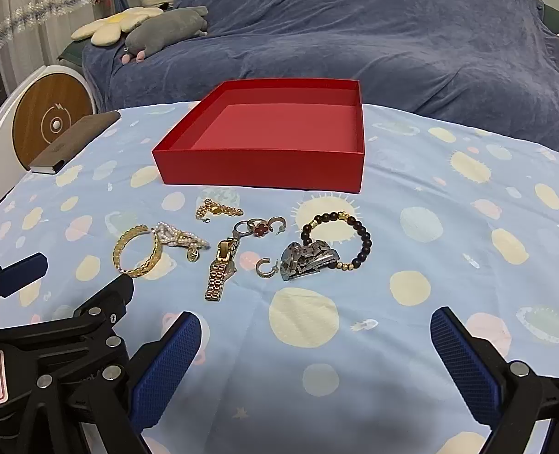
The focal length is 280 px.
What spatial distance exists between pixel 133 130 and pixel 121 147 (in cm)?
6.1

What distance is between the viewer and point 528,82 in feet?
2.035

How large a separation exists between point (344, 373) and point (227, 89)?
0.473 metres

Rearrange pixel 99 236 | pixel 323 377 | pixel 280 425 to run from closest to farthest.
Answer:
pixel 280 425
pixel 323 377
pixel 99 236

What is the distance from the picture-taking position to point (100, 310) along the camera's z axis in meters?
0.112

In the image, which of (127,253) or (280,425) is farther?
(127,253)

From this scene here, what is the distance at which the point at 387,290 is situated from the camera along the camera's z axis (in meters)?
0.209

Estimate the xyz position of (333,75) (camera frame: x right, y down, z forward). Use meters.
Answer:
(0.158, -0.474, 0.782)

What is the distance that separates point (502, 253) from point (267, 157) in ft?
0.849

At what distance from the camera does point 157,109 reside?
1.708 feet

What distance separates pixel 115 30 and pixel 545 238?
1.621 m

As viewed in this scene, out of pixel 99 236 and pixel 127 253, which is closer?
pixel 127 253

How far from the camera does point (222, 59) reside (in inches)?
33.98

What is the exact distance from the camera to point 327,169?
27.5cm

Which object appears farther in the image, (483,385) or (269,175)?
(269,175)

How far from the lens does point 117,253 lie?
0.262 meters

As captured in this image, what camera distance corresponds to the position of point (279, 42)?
0.878m

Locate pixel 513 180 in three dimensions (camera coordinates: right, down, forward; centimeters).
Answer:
(32.4, -6.8, 29.1)

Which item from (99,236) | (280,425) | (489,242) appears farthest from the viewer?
(99,236)

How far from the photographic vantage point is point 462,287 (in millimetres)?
200

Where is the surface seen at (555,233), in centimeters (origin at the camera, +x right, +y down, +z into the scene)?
(33.2, 0.8, 22.0)

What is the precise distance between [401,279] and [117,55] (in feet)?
4.720

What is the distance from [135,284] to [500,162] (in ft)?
1.613
